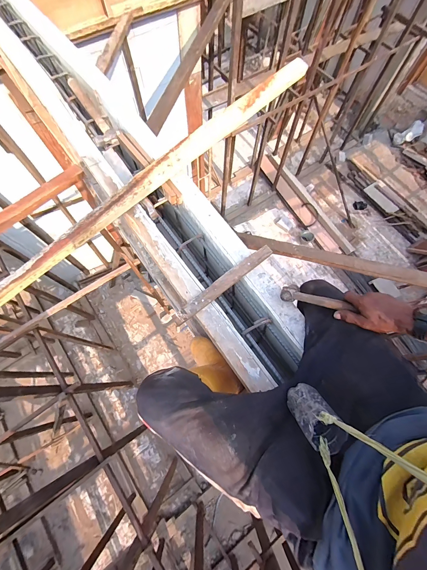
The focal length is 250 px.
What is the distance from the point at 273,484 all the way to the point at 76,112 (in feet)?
3.851

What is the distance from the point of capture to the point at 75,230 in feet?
2.038

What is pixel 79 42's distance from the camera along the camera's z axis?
1619 mm

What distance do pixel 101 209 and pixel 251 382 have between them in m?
0.573

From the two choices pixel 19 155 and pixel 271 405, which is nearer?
pixel 271 405

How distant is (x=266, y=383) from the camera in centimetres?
56.1

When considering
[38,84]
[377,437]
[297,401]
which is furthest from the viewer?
[38,84]

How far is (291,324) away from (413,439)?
0.305m

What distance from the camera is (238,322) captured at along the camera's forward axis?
63.1 centimetres

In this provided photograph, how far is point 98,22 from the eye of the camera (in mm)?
1633

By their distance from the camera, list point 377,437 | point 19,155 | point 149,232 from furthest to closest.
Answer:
1. point 19,155
2. point 149,232
3. point 377,437

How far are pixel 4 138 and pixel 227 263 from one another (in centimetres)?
226.4

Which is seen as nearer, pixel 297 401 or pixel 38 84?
pixel 297 401

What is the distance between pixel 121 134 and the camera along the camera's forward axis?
802 mm

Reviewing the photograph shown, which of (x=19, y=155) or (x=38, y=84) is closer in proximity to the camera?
(x=38, y=84)

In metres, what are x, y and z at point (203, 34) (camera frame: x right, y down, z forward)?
(-0.060, -1.544, 1.523)

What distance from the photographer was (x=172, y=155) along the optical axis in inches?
28.07

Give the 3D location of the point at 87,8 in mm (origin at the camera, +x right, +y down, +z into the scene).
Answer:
(-798, -1749, 1563)

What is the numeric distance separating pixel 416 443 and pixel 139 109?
2764 mm

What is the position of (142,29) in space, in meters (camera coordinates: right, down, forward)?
(-0.548, -1.956, 1.896)

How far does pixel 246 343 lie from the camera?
0.598 metres

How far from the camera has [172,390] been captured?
0.461 m

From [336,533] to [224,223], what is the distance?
64.6 centimetres
